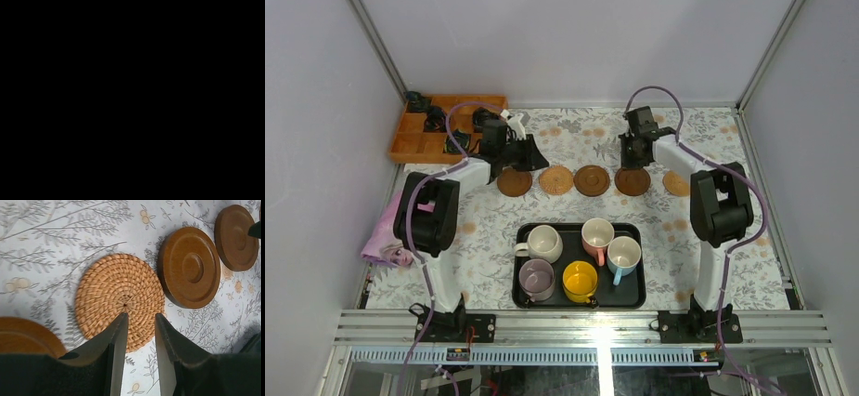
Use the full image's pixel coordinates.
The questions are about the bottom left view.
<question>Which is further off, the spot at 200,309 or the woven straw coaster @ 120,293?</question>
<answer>the spot at 200,309</answer>
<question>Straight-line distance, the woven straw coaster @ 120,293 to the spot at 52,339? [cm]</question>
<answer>8.0 centimeters</answer>
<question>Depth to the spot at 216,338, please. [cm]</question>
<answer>30.3 centimeters</answer>
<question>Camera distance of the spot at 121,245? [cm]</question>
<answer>22.7 centimeters</answer>
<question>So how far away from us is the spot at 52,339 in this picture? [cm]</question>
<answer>18.3 centimeters</answer>
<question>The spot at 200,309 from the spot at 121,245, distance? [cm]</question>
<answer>14.5 centimeters</answer>
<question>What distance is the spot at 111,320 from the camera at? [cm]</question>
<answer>21.6 centimeters</answer>
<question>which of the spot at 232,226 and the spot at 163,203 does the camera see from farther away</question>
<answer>the spot at 232,226</answer>
